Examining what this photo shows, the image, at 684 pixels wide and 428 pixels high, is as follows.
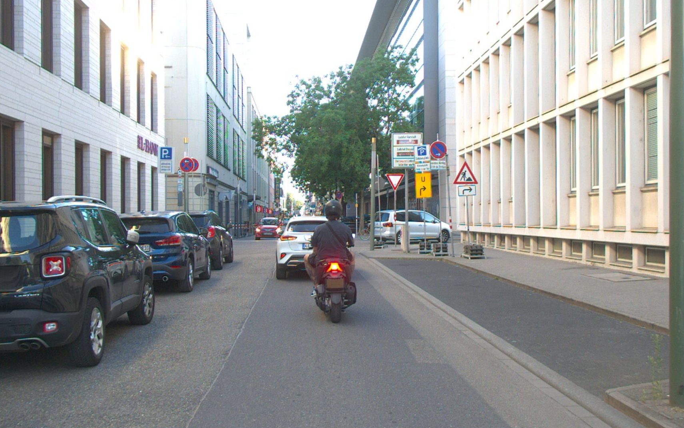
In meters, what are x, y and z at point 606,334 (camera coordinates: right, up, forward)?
(3.37, -1.45, 8.22)

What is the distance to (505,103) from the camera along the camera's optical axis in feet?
76.0

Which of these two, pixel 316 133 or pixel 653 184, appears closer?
pixel 653 184

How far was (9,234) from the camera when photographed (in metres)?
6.11

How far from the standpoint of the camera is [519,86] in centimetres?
2188

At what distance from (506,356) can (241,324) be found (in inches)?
148

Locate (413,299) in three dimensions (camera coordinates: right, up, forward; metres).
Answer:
(1.36, -1.54, 12.29)

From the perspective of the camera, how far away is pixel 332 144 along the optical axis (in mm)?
45822

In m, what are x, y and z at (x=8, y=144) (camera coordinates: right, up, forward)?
(-7.91, 1.56, 15.39)

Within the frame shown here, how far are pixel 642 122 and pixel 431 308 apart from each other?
6761 millimetres

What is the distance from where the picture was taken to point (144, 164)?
27478 millimetres

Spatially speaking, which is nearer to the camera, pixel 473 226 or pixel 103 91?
pixel 103 91

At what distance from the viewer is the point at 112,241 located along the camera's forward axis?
7892mm

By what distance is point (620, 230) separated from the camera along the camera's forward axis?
1462 cm

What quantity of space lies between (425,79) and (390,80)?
844cm

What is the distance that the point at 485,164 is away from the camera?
25.8 meters

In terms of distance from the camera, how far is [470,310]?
1047 centimetres

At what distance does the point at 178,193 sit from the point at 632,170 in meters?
33.7

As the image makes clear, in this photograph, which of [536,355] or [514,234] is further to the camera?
[514,234]

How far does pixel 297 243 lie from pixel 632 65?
8.34 metres

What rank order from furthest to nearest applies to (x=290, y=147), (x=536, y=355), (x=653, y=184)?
(x=290, y=147) → (x=653, y=184) → (x=536, y=355)

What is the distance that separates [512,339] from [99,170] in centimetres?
1669

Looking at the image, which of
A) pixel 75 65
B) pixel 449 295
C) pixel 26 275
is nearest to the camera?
pixel 26 275
